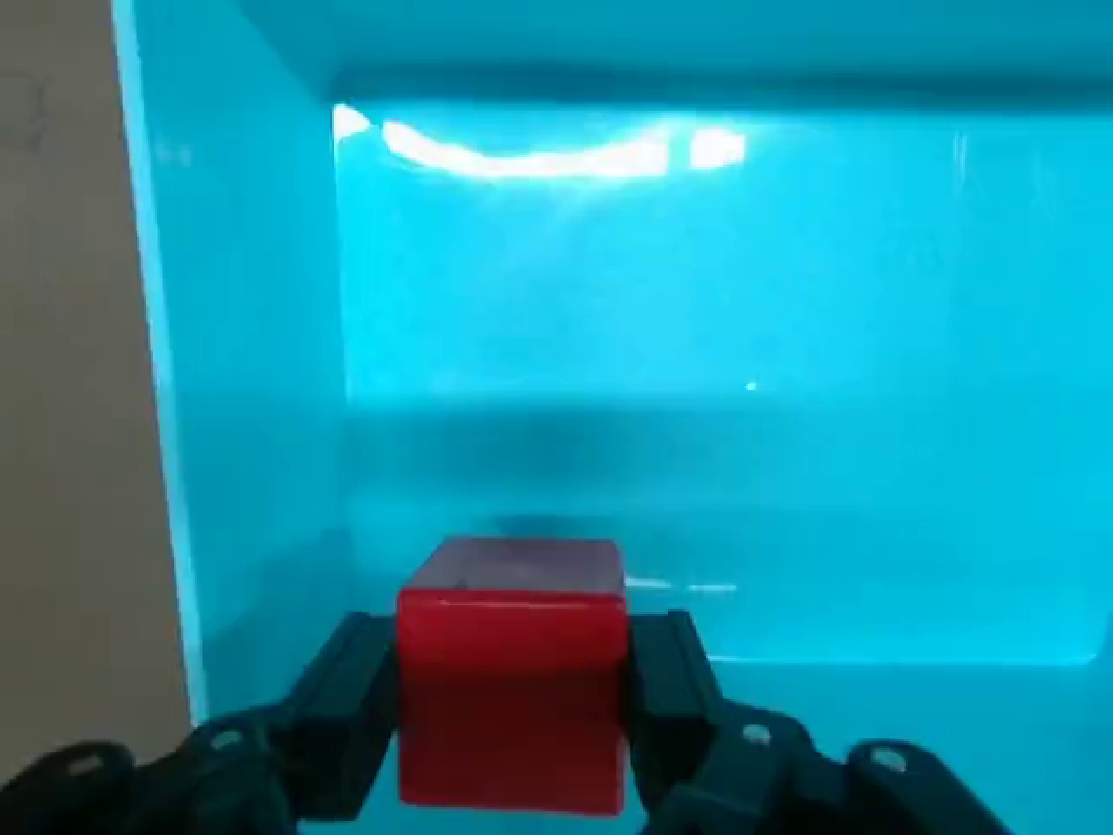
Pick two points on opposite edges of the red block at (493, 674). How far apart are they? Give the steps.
Actual size: about 4.1 cm
Opposite edges: (402, 672), (619, 677)
Apparent size = sqrt((619 - 402)^2 + (677 - 672)^2) = 217 px
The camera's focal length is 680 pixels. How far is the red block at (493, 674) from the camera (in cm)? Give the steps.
Distance = focal length * actual size / apparent size = 680 * 4.1 / 217 = 12.8 cm
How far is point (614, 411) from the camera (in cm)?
24.7
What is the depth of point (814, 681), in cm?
26.2
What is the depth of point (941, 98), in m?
0.225
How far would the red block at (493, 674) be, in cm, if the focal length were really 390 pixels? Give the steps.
Distance = focal length * actual size / apparent size = 390 * 4.1 / 217 = 7.4 cm
